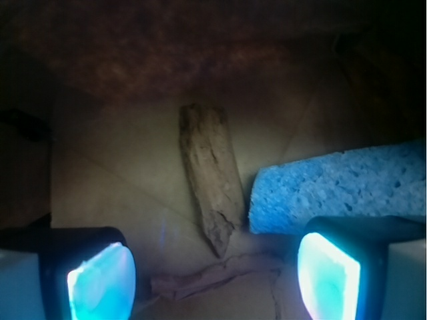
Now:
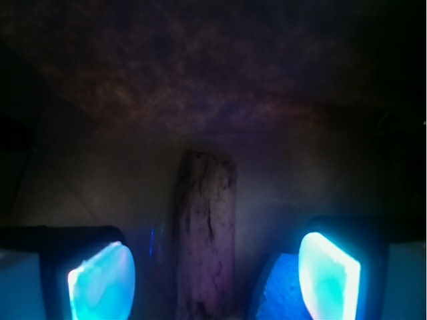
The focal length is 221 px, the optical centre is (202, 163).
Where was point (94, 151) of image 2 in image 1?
[105, 127]
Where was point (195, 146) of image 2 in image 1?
[188, 102]
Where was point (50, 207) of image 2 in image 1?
[81, 181]
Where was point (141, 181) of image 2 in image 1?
[151, 141]
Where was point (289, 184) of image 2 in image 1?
[271, 113]
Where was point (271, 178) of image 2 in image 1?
[256, 112]
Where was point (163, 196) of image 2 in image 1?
[172, 148]
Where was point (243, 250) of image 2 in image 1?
[246, 173]
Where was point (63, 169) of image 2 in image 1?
[83, 148]
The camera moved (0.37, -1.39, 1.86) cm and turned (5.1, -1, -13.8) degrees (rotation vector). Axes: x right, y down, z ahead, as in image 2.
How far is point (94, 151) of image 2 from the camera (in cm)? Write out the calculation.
Match in image 1: (105, 127)
Lens distortion: small
Corrected for the turn = (105, 127) rotated by (-5.1, 1, 13.8) degrees = (120, 126)
Shift in x = 120 - 94 = 26 px
Pixels from centre = 120 - 202 = -82 px
Depth = (focal length · move right - pixels from centre · move ahead) / shift = (221 · 0.37 - (-82) · 1.86) / 26 = (81.77 - (-152.52)) / 26 = 234.29 / 26 = 9.0 cm
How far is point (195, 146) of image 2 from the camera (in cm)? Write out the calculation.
Match in image 1: (188, 102)
Lens distortion: small
Corrected for the turn = (188, 102) rotated by (-5.1, 1, 13.8) degrees = (204, 121)
Shift in y = 121 - 146 = -25 px
Pixels from centre = 121 - 163 = -42 px
Depth = (focal length · move down - pixels from centre · move ahead) / shift = (221 · (-1.39) - (-42) · 1.86) / (-25) = (-307.19 - (-78.12)) / (-25) = -229.07 / (-25) = 9.2 cm
